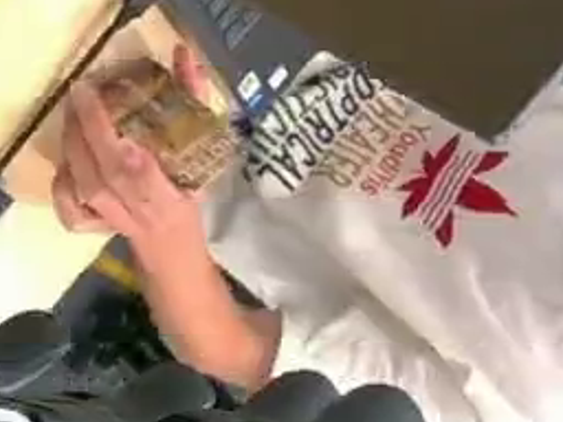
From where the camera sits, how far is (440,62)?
1.166 ft

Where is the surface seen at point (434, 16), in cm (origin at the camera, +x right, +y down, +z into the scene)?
(5.7, -7.5, 36.7)

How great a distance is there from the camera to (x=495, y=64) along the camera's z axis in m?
0.346

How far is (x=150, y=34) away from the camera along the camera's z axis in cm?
56.0

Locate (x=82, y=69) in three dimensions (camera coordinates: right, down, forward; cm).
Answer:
(-11.4, -8.1, 53.0)

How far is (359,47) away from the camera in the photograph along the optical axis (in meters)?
0.376

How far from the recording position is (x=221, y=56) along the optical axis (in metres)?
0.612

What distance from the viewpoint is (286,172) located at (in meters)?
0.984

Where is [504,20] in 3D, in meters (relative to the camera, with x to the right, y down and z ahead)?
(0.080, -0.070, 0.353)

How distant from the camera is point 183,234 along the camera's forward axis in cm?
63.3

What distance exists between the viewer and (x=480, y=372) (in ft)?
2.986

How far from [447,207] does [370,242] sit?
8.5 cm

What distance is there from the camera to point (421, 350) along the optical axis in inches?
35.76
